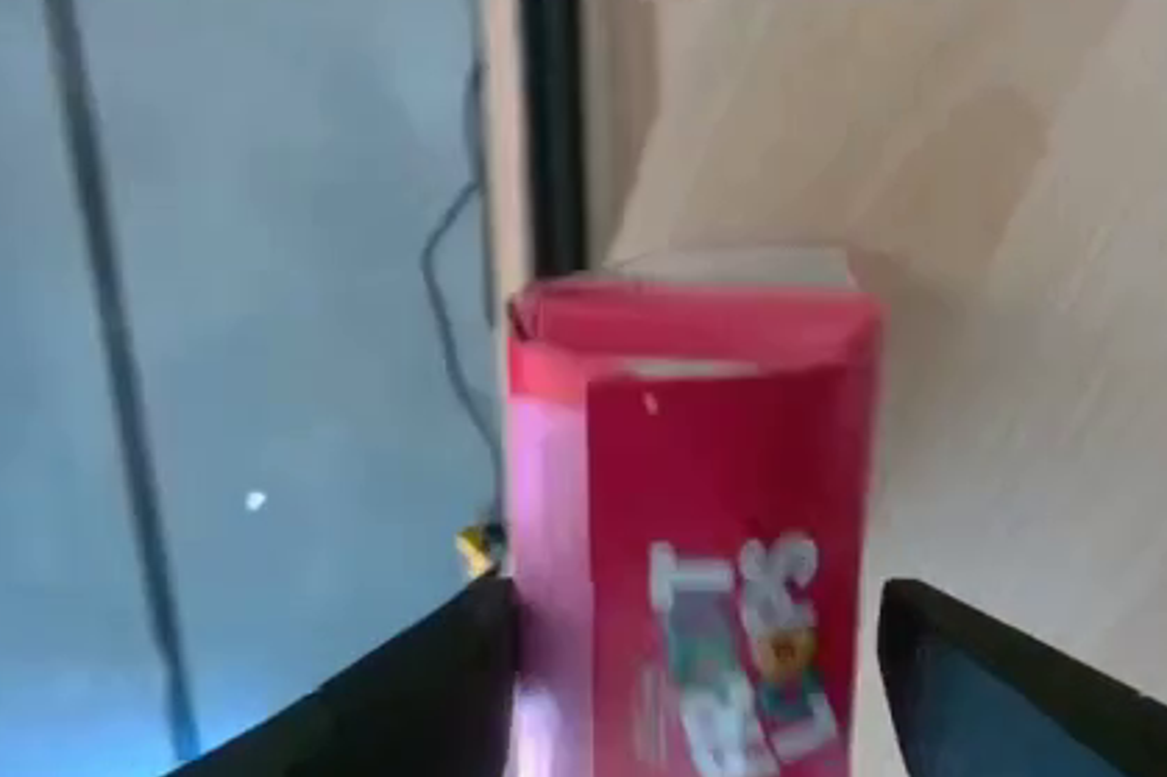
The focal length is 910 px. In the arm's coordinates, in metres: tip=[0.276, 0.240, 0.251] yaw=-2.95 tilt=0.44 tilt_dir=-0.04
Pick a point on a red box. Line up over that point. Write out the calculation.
Red box: at (692, 614)
Going straight down, the gripper lands at: (713, 625)
Error right in the picture ~ 0.004 m
Error up in the picture ~ 0.008 m
Picture right, in the arm's axes = (cos(yaw), sin(yaw)) = (cos(-2.95), sin(-2.95)) = (-0.982, -0.190)
Picture up, in the arm's axes = (-sin(yaw), cos(yaw)) = (0.190, -0.982)
Move = error right * picture right + error up * picture up = 0.004 * (-0.982, -0.190) + 0.008 * (0.190, -0.982) = (-0.002, -0.009) m
Goal = tip + move = (0.276, 0.240) + (-0.002, -0.009) = (0.274, 0.231) m
Distance to move = sqrt((-0.002)**2 + (-0.009)**2) = 0.009 m
Lined up to begin with (within 0.02 m)? 0.009 < 0.02, so yes
